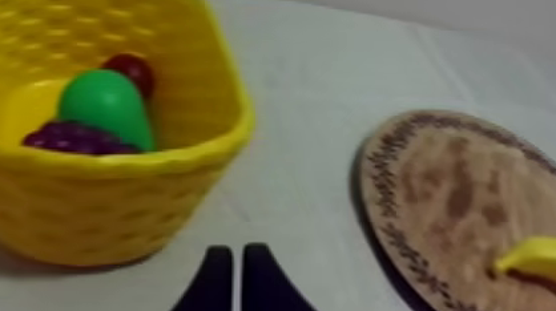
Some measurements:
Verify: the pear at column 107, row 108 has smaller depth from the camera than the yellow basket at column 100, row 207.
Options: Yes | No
No
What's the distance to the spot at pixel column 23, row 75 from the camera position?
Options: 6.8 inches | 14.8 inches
14.8 inches
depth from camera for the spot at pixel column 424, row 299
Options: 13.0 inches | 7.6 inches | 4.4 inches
13.0 inches
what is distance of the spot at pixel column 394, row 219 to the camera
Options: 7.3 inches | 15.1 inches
15.1 inches
